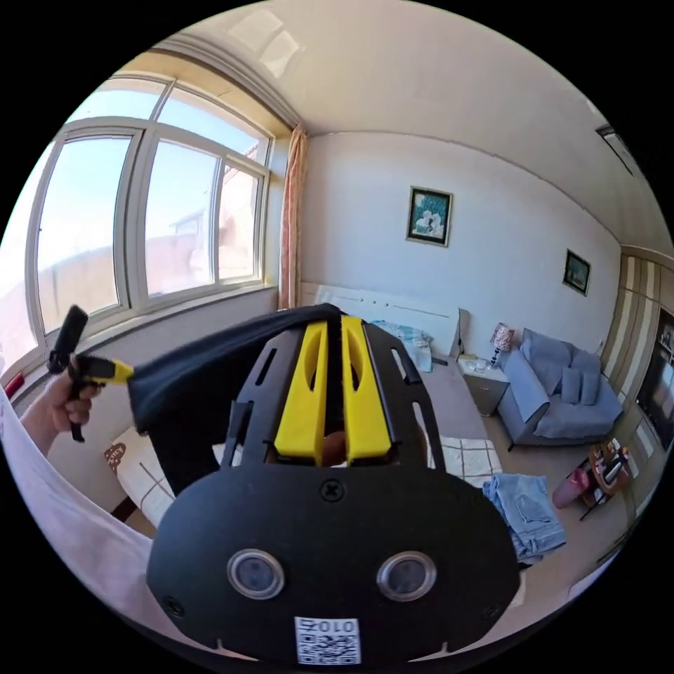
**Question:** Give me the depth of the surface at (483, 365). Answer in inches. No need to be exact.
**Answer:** Around 88 inches

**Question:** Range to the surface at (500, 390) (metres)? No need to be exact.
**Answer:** Around 1.98 metres

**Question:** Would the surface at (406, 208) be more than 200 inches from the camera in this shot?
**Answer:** No

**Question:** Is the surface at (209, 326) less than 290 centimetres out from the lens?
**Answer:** Yes

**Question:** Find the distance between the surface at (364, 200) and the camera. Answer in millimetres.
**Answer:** Around 2216 millimetres

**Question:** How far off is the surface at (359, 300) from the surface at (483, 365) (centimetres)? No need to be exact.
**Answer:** Around 195 centimetres

